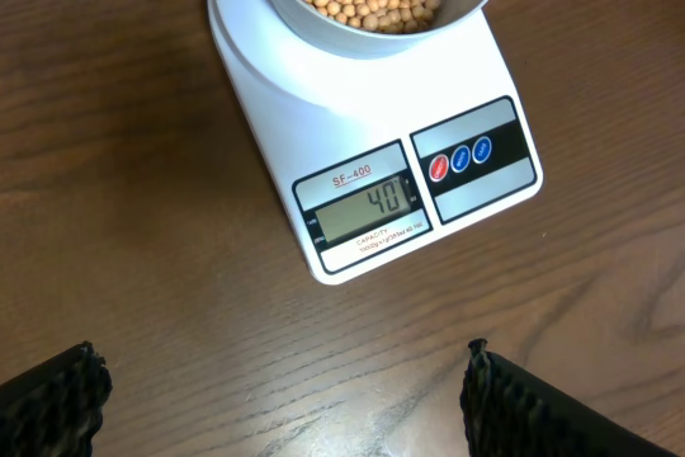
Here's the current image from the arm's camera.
### Tell me whether the hand should shift up or down, as the wrist camera sees it, to point at the scale located at (393, 139).
up

### where's the bowl located at (354, 43) from the tool tip, lateral vertical and depth
Roughly is fine.
3 cm right, 7 cm up and 12 cm forward

### How far forward until the jaws are level with the scale located at (393, 139)? Roughly is fine.
~16 cm

### What is the lateral distance, with direction, from the gripper tips to the scale located at (393, 139)? Roughly is fine.
6 cm right

